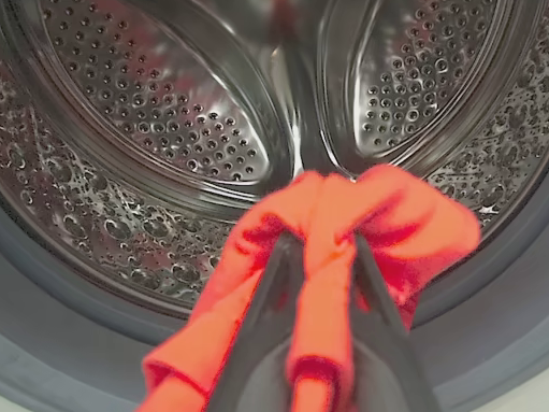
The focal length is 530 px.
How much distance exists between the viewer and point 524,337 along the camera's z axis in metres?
0.242

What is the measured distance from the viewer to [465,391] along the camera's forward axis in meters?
0.257

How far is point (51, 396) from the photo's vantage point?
0.253 meters

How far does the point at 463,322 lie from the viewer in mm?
245

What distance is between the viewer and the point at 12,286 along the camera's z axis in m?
0.248

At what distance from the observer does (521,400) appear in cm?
25.4

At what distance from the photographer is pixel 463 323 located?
0.802 feet

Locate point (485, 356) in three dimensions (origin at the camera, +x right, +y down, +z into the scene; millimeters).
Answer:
(103, 74, 251)

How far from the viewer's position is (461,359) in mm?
254

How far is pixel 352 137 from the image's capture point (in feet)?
1.836

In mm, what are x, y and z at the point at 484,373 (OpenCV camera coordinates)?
(103, 83, 253)
